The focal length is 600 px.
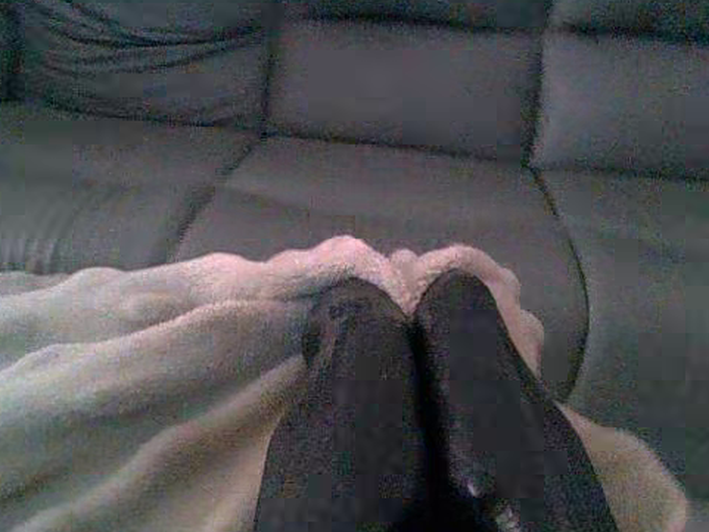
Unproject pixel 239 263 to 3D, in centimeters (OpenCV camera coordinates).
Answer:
(-2.3, -0.1, 11.7)

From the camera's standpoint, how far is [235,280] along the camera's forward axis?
0.113m

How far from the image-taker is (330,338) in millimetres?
77

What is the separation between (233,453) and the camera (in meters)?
0.096

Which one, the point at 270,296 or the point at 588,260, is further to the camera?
the point at 588,260

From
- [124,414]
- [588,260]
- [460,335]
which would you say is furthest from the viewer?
[588,260]

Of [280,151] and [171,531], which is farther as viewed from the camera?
[280,151]

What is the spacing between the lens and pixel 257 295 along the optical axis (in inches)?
4.26

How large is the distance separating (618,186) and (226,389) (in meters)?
1.089

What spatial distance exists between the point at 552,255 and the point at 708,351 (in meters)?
0.225

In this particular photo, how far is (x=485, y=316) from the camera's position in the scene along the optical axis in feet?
0.266

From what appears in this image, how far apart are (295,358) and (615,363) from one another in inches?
29.07

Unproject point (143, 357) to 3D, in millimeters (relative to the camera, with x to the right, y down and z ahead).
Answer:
(-36, 16, 101)

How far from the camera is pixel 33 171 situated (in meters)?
0.933

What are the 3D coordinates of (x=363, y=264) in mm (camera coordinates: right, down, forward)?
(2, 0, 102)

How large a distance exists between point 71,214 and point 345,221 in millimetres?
391

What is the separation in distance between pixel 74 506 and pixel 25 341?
40 mm

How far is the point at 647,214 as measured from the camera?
0.963 metres

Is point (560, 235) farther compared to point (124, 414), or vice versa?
point (560, 235)

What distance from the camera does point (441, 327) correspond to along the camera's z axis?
0.078 meters

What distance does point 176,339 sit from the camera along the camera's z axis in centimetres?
10.3

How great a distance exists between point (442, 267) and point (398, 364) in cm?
3.5

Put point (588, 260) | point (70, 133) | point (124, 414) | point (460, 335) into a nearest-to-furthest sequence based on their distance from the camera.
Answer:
point (460, 335) → point (124, 414) → point (588, 260) → point (70, 133)
